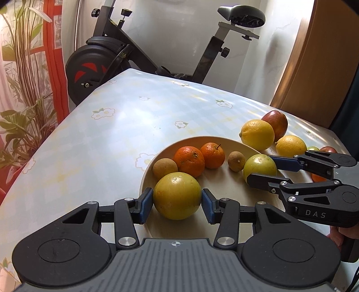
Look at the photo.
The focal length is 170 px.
Give me the depth of point (217, 108). [centimetres] A rough figure will do. Number only.
37

Find the distance between point (230, 226) and the camera. [centimetres] A rough figure will do. Number only.
7

distance from camera to point (302, 86) in centimetres? A rough figure will do. Number only.
44

Depth difference? point (217, 25) vs. point (256, 25). [centimetres] A rough figure will do. Number only.
24

Estimate how far point (230, 226) lies from point (256, 25) in the physical scene. [centimetres] A rough figure will do. Number only.
88

